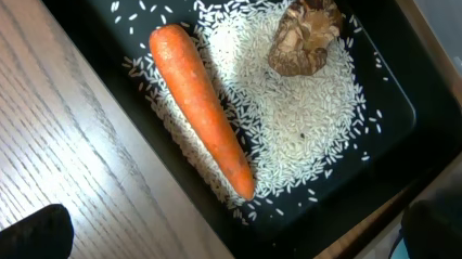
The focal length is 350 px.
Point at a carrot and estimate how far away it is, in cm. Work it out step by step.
Location: (175, 52)
Edges: (161, 28), (246, 198)
Apparent size = sqrt((246 - 161)^2 + (198 - 28)^2) = 190 px
Real size: about 13.2 cm
Distance from the camera = focal length * real size / apparent size = 350 * 13.2 / 190 = 24.3 cm
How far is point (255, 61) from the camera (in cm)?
25.9
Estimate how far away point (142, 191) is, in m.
0.26
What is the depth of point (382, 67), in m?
0.28
